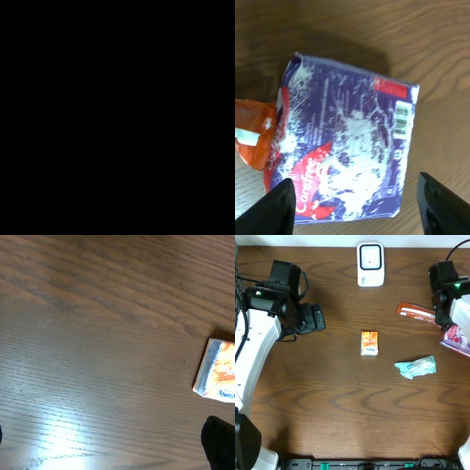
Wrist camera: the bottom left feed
- Need the left-right offset of the small orange pack near (x=224, y=371) wrt the fingertips. (in cm) Tell me briefly.
- Close to 15.2 centimetres to the right.
- gripper pushed 30 centimetres where it points... still short of the small orange pack near (x=224, y=371)?
- no
